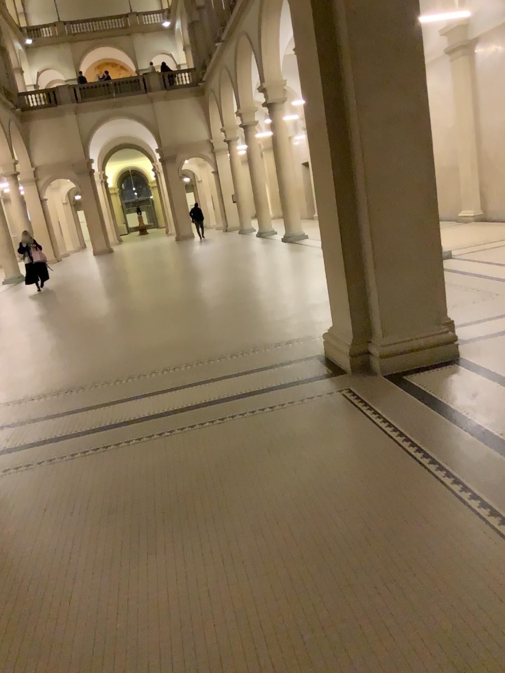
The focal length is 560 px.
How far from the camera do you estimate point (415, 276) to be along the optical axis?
460 cm

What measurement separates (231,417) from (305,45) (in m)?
2.98

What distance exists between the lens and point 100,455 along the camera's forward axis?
401cm

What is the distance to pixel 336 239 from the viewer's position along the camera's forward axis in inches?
184

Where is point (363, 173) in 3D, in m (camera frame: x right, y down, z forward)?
(0.88, -1.22, 4.39)

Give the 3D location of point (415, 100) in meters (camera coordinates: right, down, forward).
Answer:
(1.29, -1.80, 4.38)

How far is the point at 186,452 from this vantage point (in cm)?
382

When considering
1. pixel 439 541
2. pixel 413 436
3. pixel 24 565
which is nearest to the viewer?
pixel 439 541

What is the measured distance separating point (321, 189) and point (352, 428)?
78.9 inches

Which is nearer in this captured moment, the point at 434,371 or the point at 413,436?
the point at 413,436

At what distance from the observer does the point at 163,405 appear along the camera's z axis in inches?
187

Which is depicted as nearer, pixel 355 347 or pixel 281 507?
pixel 281 507

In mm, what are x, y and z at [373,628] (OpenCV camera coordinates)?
(448, 1096, 2045)

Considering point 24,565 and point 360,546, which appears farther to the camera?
point 24,565

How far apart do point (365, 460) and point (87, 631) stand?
68.4 inches

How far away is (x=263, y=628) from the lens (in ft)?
7.00

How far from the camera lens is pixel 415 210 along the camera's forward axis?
14.8 feet

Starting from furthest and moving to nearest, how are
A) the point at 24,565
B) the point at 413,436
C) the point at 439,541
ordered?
1. the point at 413,436
2. the point at 24,565
3. the point at 439,541

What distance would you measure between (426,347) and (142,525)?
281cm

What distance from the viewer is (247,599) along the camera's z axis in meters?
2.30

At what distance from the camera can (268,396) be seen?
4.58 m

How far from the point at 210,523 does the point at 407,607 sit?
3.73 ft

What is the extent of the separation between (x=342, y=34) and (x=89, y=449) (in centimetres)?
359
